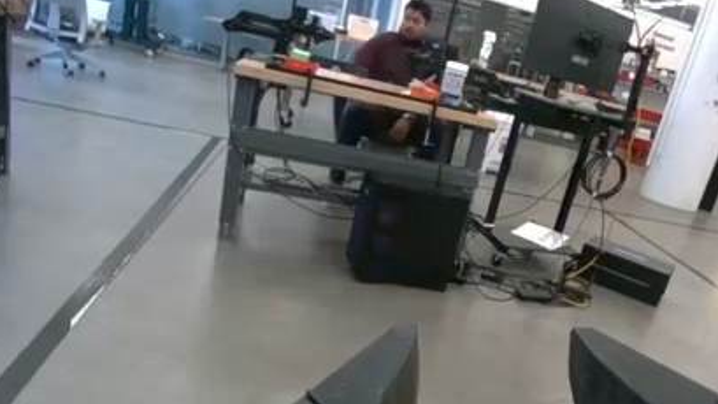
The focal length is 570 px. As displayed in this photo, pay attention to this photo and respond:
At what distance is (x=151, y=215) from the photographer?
243.5 centimetres

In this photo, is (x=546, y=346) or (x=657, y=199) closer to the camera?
(x=546, y=346)

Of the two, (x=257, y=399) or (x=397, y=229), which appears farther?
(x=397, y=229)

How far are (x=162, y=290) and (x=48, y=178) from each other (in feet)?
3.53

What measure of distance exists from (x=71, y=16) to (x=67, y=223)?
11.110 feet

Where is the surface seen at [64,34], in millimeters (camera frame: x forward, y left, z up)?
(5018, 2312, 1316)

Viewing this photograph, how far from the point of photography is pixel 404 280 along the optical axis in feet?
7.11

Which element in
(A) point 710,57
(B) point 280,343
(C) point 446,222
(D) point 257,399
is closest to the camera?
(D) point 257,399

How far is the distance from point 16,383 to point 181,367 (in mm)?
349

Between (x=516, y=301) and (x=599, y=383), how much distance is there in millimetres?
2205

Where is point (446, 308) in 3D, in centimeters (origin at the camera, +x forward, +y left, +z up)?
(204.2, -32.2, -38.9)

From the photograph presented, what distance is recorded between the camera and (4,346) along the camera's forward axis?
1507 mm

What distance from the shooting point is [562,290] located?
2.24 m

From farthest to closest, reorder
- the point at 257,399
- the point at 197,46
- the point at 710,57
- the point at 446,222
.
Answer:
the point at 197,46, the point at 710,57, the point at 446,222, the point at 257,399

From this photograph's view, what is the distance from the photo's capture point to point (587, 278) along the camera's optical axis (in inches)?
94.33

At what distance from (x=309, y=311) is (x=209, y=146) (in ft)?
5.76

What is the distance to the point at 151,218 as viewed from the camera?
7.864 ft

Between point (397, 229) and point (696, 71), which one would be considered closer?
point (397, 229)

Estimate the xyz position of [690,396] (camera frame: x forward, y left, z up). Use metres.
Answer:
(0.068, -0.044, -0.026)

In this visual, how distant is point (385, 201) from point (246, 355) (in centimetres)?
75.9

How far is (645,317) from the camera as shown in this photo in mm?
2190

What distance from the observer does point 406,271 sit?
2156 mm

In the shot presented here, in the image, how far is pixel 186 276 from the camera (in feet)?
6.57
